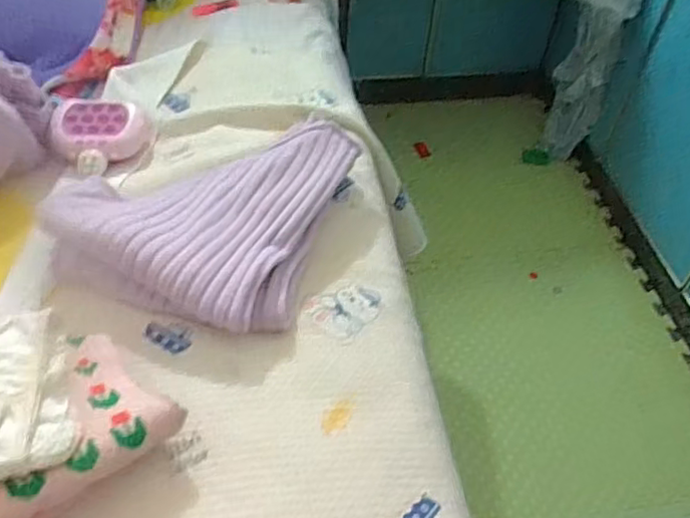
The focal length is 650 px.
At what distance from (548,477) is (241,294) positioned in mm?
739

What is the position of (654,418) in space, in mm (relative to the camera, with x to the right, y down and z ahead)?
(551, 283, 1165)

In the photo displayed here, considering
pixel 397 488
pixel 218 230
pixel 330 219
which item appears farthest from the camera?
pixel 330 219

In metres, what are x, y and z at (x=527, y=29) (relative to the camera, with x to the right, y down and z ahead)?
(0.414, -0.522, 1.481)

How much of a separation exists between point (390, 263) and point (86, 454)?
384 millimetres

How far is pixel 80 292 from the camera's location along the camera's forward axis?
26.28 inches

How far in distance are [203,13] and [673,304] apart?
0.984 metres

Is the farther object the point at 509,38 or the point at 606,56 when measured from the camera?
the point at 509,38

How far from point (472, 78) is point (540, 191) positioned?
0.341 m

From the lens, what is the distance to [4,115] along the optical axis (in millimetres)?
712

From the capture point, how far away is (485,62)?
153.9 centimetres

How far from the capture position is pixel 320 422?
0.606 meters

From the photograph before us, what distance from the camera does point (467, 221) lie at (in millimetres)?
1404

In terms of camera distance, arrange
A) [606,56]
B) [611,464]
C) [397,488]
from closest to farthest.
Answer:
[397,488], [611,464], [606,56]

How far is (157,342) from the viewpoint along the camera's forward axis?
0.651 m

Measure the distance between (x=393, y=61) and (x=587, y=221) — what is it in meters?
0.569

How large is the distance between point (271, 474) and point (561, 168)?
1.120 meters

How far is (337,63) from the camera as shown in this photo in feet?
3.242

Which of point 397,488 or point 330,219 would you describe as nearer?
point 397,488

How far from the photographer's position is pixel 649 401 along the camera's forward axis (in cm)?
118.3

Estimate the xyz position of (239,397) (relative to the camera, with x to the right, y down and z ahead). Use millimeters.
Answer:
(-100, 130, 618)

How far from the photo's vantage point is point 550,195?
1431 mm
